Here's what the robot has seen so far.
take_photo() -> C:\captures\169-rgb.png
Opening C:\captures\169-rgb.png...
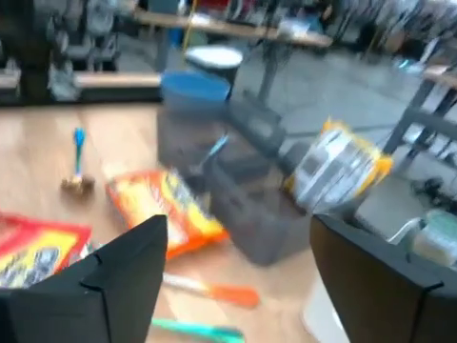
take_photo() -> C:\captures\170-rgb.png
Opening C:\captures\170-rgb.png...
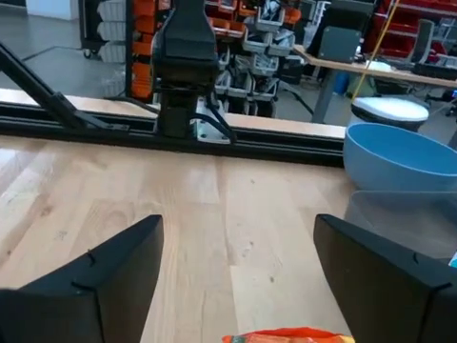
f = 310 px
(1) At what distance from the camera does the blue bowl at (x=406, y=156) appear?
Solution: 45.4 cm.
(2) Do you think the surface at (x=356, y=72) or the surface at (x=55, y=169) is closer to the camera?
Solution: The surface at (x=55, y=169).
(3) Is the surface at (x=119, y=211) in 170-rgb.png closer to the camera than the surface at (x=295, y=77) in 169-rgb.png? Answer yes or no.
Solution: Yes.
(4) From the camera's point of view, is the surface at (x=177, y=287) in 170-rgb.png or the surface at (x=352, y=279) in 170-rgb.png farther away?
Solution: The surface at (x=177, y=287) in 170-rgb.png.
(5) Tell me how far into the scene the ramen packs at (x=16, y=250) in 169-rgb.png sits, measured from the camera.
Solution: 26.3 cm.
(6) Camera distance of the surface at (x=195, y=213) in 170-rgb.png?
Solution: 33.3 cm.
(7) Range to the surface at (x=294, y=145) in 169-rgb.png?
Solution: 50.3 cm.
